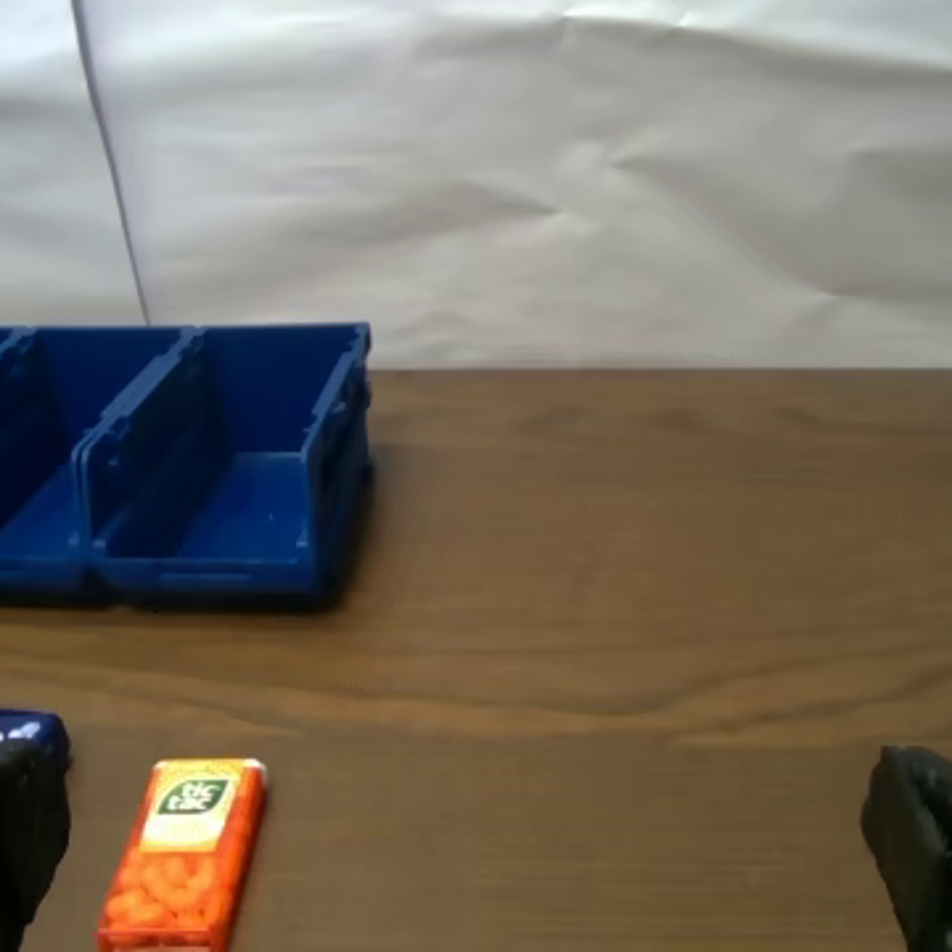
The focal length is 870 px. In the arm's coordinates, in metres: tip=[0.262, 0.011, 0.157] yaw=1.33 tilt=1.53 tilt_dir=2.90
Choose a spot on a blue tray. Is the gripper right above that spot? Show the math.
Blue tray: pixel (30, 453)
Spot straight below the gripper: below the picture
Offset right in the picture ≈ -0.253 m
Offset up in the picture ≈ 0.336 m
Picture right, in the arm's axes = (cos(yaw), sin(yaw)) = (cos(1.33), sin(1.33)) = (0.238, 0.971)
Picture up, in the arm's axes = (-sin(yaw), cos(yaw)) = (-0.971, 0.238)
Move = offset right * picture right + offset up * picture up = -0.253 * (0.238, 0.971) + 0.336 * (-0.971, 0.238) = (-0.386, -0.166) m
Target = tip + move = (0.262, 0.011) + (-0.386, -0.166) = (-0.124, -0.155) m
Distance to move = sqrt((-0.386)^2 + (-0.166)^2) = 0.420 m
Lined up (within 0.02 m)? 0.420 >= 0.02, so no
